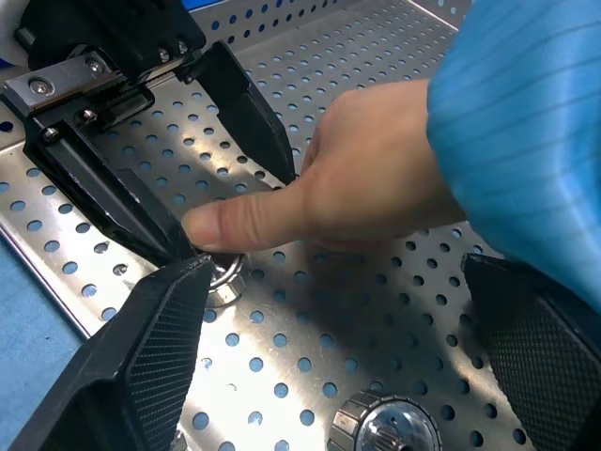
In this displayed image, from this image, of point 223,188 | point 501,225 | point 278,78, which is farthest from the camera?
point 278,78

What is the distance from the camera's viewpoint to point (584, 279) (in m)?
0.066

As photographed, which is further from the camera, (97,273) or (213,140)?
(213,140)

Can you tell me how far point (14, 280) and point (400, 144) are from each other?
179 millimetres

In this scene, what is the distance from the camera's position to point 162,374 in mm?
69

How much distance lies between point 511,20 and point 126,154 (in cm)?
19.1

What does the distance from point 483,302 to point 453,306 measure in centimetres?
11.3

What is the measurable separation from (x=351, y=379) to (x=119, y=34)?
163mm

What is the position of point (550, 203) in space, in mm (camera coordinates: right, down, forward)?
(43, -3, 61)

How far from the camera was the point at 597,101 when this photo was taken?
5.6cm

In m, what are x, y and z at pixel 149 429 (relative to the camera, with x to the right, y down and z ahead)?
(-0.026, 0.036, 0.065)

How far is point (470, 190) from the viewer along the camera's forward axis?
71 millimetres

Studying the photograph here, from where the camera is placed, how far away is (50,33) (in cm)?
12.2

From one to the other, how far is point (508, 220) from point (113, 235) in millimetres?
115

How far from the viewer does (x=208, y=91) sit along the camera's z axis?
186mm

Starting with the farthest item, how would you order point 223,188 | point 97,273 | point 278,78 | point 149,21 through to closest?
point 278,78 → point 223,188 → point 97,273 → point 149,21

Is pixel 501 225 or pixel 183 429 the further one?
pixel 183 429

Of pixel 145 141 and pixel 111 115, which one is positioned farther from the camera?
pixel 145 141

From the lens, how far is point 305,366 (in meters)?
0.166

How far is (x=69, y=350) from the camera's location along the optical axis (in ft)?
0.530

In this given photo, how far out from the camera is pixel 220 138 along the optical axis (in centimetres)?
22.3

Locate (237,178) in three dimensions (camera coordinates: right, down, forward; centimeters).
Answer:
(-3.2, -2.5, 20.9)

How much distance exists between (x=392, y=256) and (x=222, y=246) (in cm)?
10.1
